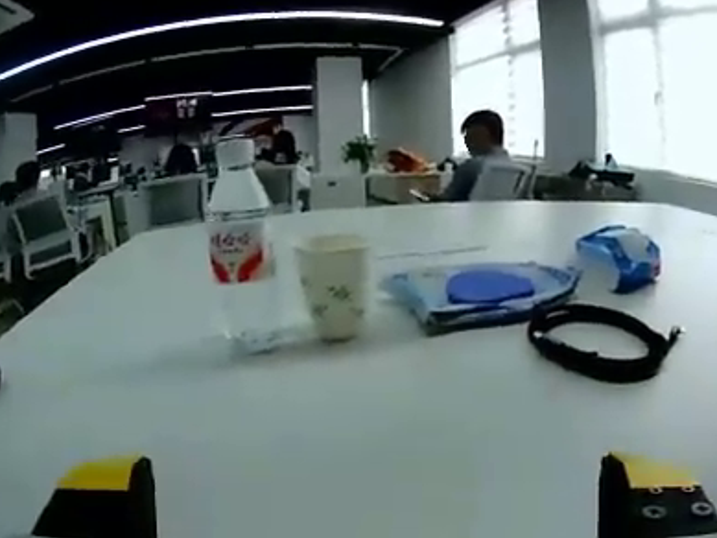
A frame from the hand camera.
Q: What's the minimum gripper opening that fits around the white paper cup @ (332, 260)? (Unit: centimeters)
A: Somewhere near 5.6 cm.
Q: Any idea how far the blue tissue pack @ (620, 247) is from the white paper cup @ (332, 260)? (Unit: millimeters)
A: I get 382 mm.
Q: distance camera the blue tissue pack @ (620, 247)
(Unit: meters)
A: It's roughly 0.454 m from the lens.
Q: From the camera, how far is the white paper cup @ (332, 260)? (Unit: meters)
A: Looks like 0.311 m.
